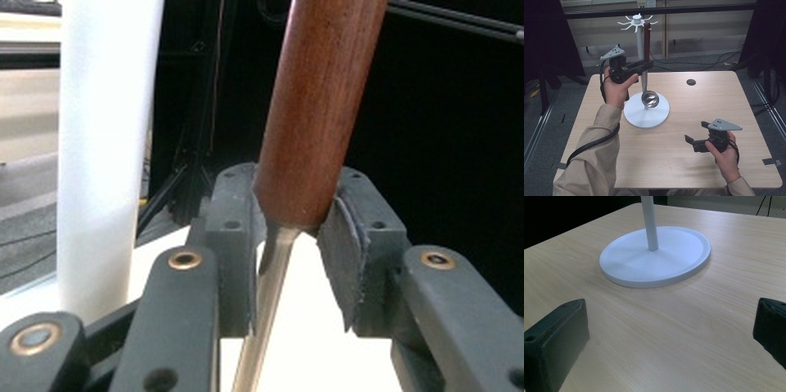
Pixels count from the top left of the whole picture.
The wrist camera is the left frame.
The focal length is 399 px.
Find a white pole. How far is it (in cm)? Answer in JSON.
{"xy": [105, 126], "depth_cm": 8.0}
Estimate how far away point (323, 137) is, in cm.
8.3
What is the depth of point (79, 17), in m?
0.07
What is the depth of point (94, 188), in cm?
8.5
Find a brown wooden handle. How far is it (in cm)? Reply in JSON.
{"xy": [325, 91], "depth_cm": 7.9}
